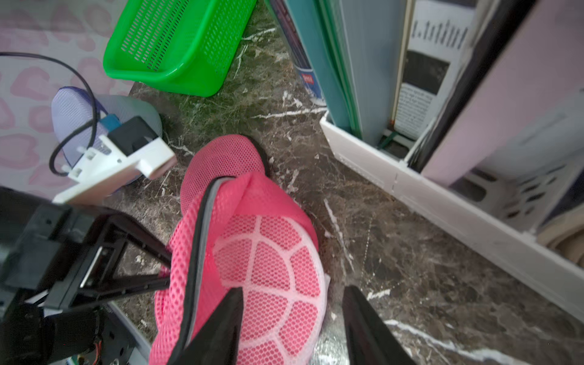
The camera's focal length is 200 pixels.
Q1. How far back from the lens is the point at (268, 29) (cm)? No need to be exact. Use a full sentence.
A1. The distance between the lens and the point at (268, 29) is 39 cm.

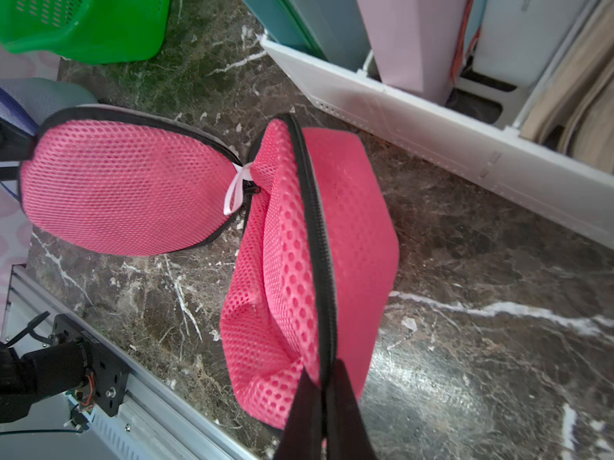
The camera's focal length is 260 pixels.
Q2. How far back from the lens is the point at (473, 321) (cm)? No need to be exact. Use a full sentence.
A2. The distance between the lens and the point at (473, 321) is 19 cm.

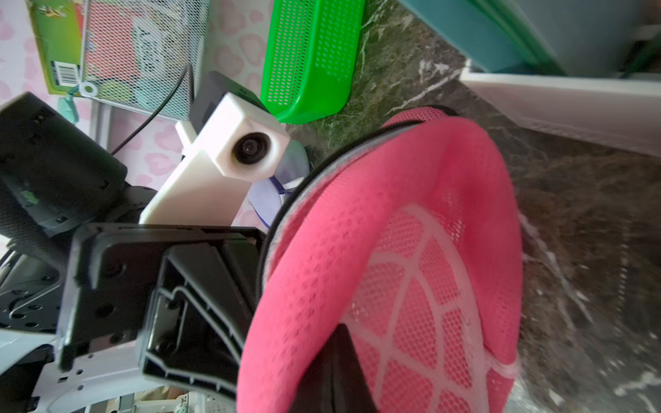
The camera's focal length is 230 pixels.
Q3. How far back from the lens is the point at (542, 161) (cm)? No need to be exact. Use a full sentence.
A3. The distance between the lens and the point at (542, 161) is 17 cm.

